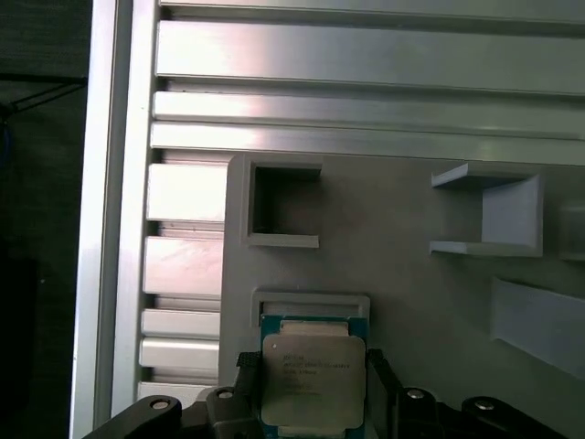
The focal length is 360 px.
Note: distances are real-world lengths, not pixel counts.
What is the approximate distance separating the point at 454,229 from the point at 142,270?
16.9cm

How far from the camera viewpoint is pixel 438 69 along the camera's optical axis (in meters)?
0.198

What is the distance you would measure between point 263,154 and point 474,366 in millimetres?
157

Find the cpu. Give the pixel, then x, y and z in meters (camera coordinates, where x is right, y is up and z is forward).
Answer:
[313, 379], at (0.009, -0.064, 0.148)

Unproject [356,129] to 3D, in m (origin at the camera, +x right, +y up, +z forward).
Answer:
(0.036, 0.051, 0.199)

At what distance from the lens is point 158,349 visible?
7.76 inches

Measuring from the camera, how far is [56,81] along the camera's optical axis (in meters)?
0.911

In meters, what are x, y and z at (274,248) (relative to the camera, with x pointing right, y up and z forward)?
(-0.008, -0.013, 0.190)

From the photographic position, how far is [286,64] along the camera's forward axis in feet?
0.652

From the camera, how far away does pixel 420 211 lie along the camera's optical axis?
0.623 feet

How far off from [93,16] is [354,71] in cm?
14.8

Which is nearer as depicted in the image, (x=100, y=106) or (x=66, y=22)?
(x=100, y=106)

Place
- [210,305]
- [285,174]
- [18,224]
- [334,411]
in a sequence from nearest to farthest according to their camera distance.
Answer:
[334,411] → [285,174] → [210,305] → [18,224]

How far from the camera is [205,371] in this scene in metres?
0.197

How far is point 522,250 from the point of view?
0.150 metres

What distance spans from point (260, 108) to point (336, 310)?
0.378 ft

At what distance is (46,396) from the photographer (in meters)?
1.035

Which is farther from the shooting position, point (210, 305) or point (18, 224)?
point (18, 224)
